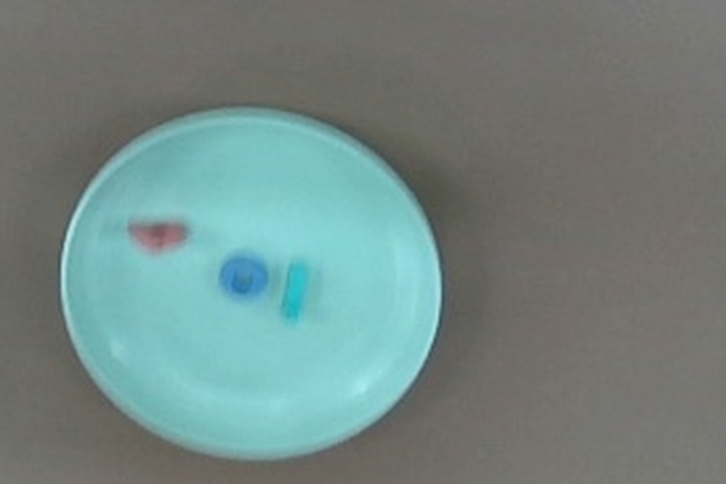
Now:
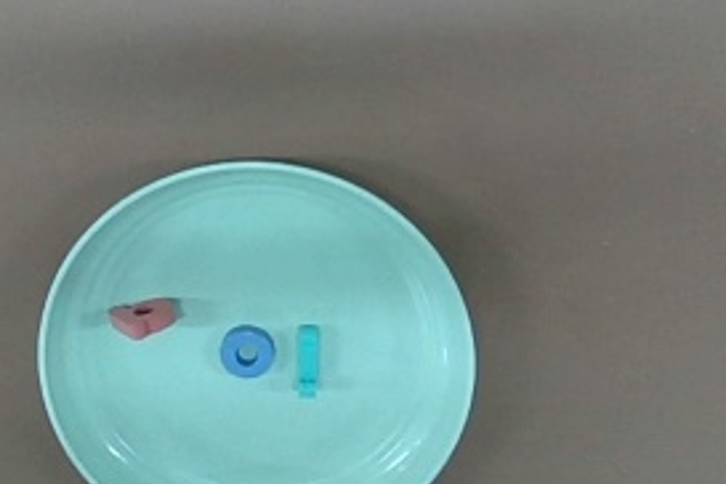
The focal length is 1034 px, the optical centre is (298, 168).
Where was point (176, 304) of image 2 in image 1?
[187, 230]
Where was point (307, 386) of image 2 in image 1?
[290, 315]
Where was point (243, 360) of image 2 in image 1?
[238, 285]
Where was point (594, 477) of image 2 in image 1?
[525, 421]
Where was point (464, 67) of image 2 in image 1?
[467, 59]
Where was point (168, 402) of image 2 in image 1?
[169, 312]
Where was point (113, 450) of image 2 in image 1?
[115, 346]
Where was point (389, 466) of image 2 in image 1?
[352, 390]
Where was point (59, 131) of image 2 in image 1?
[105, 65]
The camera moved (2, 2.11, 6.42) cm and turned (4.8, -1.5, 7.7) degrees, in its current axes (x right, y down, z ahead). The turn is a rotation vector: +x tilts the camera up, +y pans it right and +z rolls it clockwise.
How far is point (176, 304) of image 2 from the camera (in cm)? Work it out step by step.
Match in image 1: (187, 230)
Lens distortion: small
With the camera's turn undone = (187, 230) rotated by (-4.8, 1.5, -7.7) degrees = (229, 330)
Shift in x = 229 - 176 = 53 px
Pixels from centre = 229 - 298 = -69 px
Depth = (focal length × move right - pixels from centre × move ahead) / shift = (1034 × 2 - (-69) × 6.42) / 53 = (2068 - (-442.98)) / 53 = 2510.98 / 53 = 47.4 cm
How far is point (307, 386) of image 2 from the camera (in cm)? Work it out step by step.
Match in image 1: (290, 315)
Lens distortion: small
With the camera's turn undone = (290, 315) rotated by (-4.8, 1.5, -7.7) degrees = (343, 402)
Shift in x = 343 - 307 = 36 px
Pixels from centre = 343 - 298 = 45 px
Depth = (focal length × move right - pixels from centre × move ahead) / shift = (1034 × 2 - 45 × 6.42) / 36 = (2068 - 288.9) / 36 = 1779.1 / 36 = 49.4 cm
